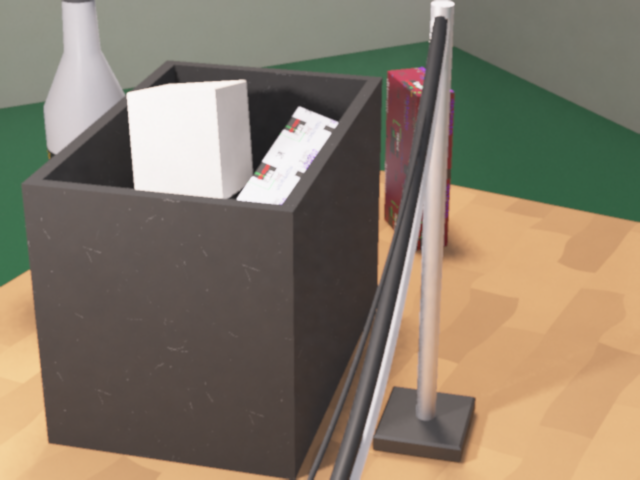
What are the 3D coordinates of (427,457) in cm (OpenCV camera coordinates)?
(8.2, 16.7, 101.5)

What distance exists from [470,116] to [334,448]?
342.6 cm

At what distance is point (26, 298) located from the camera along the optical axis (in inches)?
49.42

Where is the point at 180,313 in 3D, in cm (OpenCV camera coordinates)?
(-10.1, 5.3, 95.4)

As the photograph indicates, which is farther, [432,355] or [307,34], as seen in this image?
[307,34]

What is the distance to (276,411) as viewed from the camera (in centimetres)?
96.9

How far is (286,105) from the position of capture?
1.182 m

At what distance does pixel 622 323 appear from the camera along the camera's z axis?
121.2cm

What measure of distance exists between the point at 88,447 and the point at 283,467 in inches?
6.19

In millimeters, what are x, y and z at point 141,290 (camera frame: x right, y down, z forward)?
(-129, 36, 954)

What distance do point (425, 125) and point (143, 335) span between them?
264 mm

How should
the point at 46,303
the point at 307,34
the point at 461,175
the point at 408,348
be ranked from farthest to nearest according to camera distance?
1. the point at 307,34
2. the point at 461,175
3. the point at 408,348
4. the point at 46,303

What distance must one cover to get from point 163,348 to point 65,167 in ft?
0.505

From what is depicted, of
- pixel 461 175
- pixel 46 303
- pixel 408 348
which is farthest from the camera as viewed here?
pixel 461 175

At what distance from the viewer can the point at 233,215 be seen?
910 mm

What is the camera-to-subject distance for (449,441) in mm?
1012

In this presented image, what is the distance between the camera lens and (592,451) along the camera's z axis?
102.6cm

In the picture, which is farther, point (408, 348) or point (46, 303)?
point (408, 348)

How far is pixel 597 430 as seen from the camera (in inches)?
41.44

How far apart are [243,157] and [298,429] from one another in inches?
9.33

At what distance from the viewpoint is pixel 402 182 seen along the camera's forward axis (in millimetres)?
1349

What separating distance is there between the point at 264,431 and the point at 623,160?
321.2cm
